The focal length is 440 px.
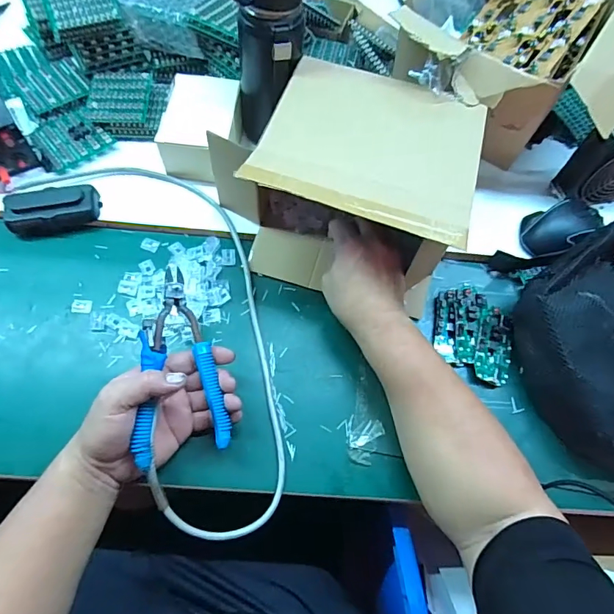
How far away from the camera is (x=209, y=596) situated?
51.8 centimetres

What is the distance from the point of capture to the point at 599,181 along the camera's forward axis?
566mm

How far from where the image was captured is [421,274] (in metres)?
0.530

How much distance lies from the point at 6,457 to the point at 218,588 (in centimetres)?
28.3

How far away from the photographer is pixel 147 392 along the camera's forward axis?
14.90 inches

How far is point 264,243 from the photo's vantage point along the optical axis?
21.70 inches

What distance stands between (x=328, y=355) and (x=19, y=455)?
34.1 centimetres

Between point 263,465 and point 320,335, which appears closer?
point 263,465

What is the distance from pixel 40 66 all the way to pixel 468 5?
0.609 m

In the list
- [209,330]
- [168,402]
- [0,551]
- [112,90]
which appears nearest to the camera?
[0,551]

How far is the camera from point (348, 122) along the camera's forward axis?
48.3 cm

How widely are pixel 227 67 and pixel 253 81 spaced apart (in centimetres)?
9.8

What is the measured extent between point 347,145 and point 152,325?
0.280 m

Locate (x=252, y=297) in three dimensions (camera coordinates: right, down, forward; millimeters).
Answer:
(-65, -12, 519)

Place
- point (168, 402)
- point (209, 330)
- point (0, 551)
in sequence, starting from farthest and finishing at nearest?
point (209, 330) > point (168, 402) > point (0, 551)

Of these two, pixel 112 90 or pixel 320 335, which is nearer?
pixel 320 335

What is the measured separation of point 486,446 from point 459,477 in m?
0.038

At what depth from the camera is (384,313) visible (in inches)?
17.09

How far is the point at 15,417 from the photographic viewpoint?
459 millimetres

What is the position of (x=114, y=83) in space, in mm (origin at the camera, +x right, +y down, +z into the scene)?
(-266, -310, 603)

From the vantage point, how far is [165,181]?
577 mm

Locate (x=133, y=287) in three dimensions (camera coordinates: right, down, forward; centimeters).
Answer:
(-20.7, -2.3, 52.0)

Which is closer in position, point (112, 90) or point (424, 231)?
point (424, 231)
